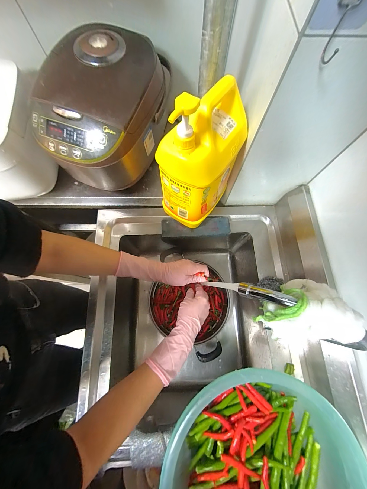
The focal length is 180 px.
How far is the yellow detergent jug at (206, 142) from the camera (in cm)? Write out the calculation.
Edges: (229, 74), (175, 220)
Real size ≈ 33.2 cm
Size in the image = √((229 − 175)² + (220 − 74)²) = 156 px
Depth = focal length × real size ÷ size in the image = 180 × 33.2 ÷ 156 = 38.3 cm
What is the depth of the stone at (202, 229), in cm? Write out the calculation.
Edges: (161, 228), (230, 226)
Real size ≈ 20.9 cm
Size in the image = √((230 − 161)² + (228 − 226)²) = 69 px
Depth = focal length × real size ÷ size in the image = 180 × 20.9 ÷ 69 = 54.5 cm
